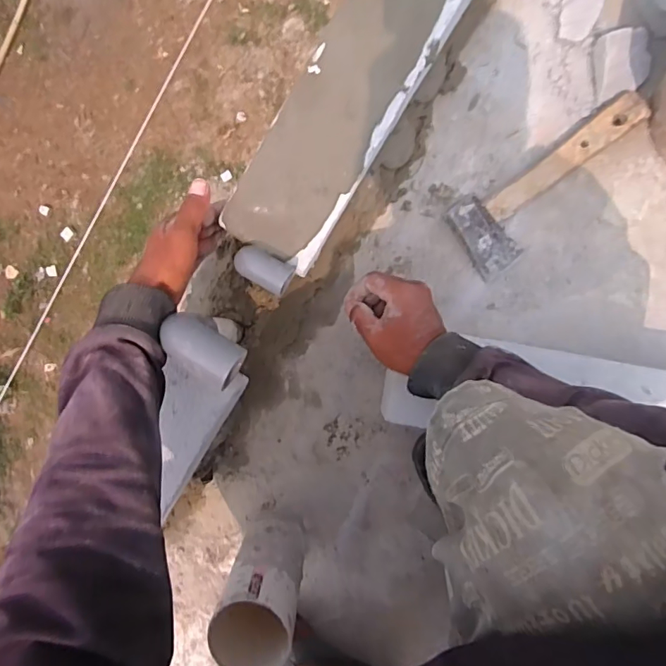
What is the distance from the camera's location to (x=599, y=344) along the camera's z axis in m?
0.60

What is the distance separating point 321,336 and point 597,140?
0.37 m

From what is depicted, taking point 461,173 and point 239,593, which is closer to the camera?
point 239,593

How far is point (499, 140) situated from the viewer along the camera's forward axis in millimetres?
584

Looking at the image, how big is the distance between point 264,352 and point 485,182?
32.8 cm

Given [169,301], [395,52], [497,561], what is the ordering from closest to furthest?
[497,561], [169,301], [395,52]

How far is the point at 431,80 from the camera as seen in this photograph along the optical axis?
564mm

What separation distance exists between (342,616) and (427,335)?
1.296 feet

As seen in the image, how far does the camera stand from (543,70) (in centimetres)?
57.4

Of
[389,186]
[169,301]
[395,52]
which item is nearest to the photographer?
[169,301]

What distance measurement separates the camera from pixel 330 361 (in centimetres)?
59.5

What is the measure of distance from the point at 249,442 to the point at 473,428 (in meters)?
0.41

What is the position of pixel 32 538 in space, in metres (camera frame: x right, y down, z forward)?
(-0.188, 0.128, 0.274)

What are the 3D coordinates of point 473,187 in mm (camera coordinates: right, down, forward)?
(160, -168, 587)

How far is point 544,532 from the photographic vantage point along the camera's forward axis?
20.8 centimetres

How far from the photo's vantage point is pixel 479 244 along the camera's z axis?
57.3 cm

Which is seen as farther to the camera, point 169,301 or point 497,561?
point 169,301

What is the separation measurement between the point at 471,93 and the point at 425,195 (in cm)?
12.3

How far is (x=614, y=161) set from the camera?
0.58 metres

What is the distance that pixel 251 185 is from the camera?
458mm

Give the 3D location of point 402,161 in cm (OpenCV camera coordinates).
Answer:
(7.6, -19.5, 56.5)

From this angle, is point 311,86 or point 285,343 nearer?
point 311,86

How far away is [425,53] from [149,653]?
512mm
